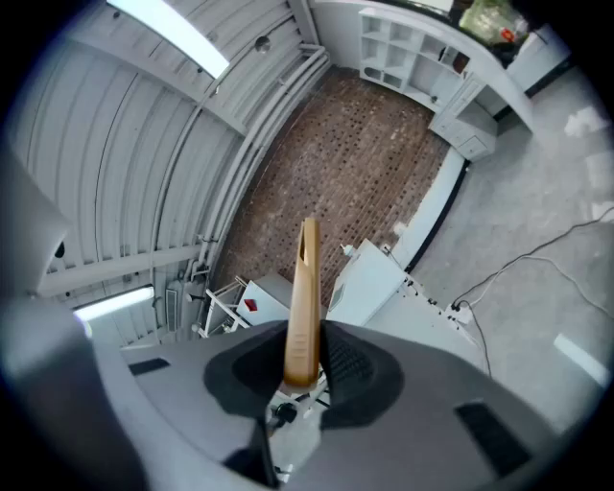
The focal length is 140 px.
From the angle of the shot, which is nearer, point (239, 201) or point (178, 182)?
point (178, 182)

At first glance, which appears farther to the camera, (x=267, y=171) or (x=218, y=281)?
(x=218, y=281)

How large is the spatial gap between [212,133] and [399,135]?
102.48 inches

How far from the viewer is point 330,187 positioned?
1.80 meters

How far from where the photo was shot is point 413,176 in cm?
159.6

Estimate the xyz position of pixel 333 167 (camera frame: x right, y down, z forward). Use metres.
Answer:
(0.350, -1.054, 1.759)

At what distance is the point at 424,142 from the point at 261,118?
238.9 cm

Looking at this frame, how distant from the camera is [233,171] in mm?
1761

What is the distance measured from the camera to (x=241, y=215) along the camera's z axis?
2.01m

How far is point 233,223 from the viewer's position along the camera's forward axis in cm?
203.9

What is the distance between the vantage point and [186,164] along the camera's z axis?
1376 millimetres

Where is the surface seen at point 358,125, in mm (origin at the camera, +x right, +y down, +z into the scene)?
(723, -1716, 1620)

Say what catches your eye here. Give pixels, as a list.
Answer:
- calculator (304, 297)
- table (368, 284)

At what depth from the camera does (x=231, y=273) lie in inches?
84.24

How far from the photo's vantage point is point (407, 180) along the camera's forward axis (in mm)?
1621

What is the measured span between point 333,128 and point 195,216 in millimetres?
2328

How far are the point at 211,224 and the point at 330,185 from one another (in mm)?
1799

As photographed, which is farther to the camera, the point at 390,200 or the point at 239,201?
the point at 239,201
